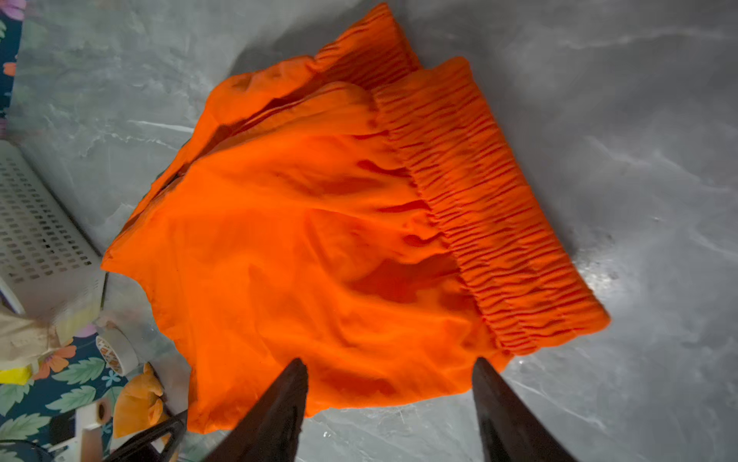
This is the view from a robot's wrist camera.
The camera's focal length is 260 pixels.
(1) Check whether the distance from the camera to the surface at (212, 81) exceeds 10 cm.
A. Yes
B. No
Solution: A. Yes
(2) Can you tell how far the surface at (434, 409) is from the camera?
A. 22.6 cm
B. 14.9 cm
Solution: A. 22.6 cm
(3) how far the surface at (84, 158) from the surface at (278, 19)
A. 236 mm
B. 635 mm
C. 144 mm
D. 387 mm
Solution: D. 387 mm
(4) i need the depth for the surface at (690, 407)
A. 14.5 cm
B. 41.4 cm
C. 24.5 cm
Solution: A. 14.5 cm
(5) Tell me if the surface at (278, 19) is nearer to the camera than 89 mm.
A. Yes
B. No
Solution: B. No
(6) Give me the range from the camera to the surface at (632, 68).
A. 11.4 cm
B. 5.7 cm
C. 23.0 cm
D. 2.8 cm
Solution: A. 11.4 cm
